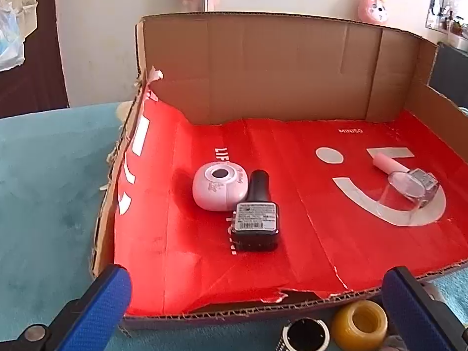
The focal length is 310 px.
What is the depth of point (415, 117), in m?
0.38
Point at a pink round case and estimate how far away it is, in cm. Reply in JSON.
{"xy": [218, 186], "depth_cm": 24.1}
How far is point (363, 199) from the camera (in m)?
0.28
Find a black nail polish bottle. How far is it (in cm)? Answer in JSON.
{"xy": [256, 214], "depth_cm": 22.2}
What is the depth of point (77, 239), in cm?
21.6
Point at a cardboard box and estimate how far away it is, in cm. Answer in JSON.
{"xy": [282, 73], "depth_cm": 34.6}
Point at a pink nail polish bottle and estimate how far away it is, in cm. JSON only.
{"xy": [408, 177], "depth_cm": 25.3}
